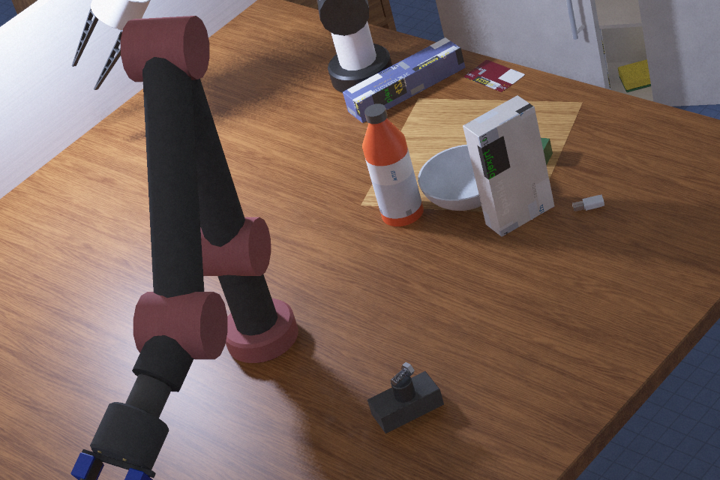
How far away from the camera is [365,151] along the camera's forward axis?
2500 millimetres

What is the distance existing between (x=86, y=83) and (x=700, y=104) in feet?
5.045

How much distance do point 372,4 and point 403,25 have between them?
26.39 inches

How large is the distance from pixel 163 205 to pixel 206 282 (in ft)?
1.716

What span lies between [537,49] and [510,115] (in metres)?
1.377

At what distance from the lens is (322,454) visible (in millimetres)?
2240

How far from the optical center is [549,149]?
2603 mm

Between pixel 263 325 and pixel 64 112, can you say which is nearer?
pixel 263 325

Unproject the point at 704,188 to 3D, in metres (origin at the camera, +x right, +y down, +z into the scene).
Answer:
(0.479, -0.071, 2.476)

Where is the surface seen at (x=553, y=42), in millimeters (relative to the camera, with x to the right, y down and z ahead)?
(403, -411, 3706)

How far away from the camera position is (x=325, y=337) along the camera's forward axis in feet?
7.919

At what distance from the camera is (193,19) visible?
7.006ft

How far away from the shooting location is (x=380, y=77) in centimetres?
280.6

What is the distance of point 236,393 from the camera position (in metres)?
2.366

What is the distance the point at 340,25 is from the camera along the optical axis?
2781 millimetres

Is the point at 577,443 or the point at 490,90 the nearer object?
the point at 577,443

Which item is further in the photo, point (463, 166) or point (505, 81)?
point (505, 81)
